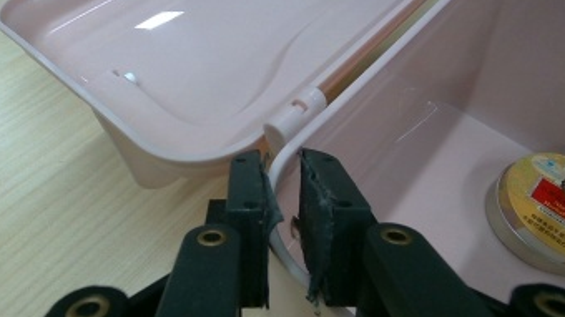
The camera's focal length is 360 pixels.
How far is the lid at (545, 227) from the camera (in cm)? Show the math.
Physical size ≈ 7.1 cm
Edge pixels: (545, 153), (545, 269)
Size in the image = 269 - 153 = 116 px
Depth = focal length * physical size / size in the image = 360 * 7.1 / 116 = 22.0 cm
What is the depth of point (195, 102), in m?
0.164
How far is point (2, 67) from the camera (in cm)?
29.2
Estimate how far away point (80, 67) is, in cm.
17.7
